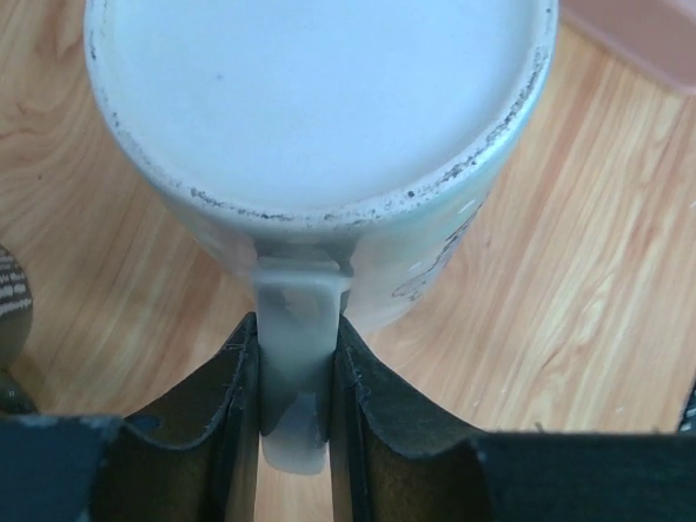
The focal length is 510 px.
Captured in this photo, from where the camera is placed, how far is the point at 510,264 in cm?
26.3

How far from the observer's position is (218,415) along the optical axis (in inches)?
3.03

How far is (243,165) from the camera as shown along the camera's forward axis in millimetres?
74

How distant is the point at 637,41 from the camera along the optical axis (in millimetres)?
267

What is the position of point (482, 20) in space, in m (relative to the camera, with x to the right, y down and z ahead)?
(0.020, -0.037, 0.079)

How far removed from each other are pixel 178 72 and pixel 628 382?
0.286 meters

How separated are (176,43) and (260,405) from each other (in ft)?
0.273

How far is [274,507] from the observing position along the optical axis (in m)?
0.231

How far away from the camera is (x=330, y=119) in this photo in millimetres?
76

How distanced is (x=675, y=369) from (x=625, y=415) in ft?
0.127

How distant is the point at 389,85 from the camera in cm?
7.8

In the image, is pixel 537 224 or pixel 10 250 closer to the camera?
pixel 10 250

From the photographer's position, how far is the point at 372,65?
0.257 feet

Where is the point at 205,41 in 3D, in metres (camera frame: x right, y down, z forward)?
(-0.022, -0.034, 0.077)

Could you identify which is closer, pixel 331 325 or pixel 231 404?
pixel 231 404

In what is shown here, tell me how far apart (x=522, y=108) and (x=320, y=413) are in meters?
0.082

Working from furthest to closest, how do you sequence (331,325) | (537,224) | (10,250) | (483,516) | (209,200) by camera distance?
1. (537,224)
2. (10,250)
3. (331,325)
4. (209,200)
5. (483,516)

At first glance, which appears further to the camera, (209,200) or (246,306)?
(246,306)

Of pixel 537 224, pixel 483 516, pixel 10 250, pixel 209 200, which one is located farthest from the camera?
pixel 537 224

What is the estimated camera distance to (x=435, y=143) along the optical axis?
77 mm

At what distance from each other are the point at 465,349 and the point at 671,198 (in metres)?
0.143

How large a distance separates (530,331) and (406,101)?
21.4 centimetres

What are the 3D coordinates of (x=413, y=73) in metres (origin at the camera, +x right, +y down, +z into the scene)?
(0.010, -0.028, 0.078)
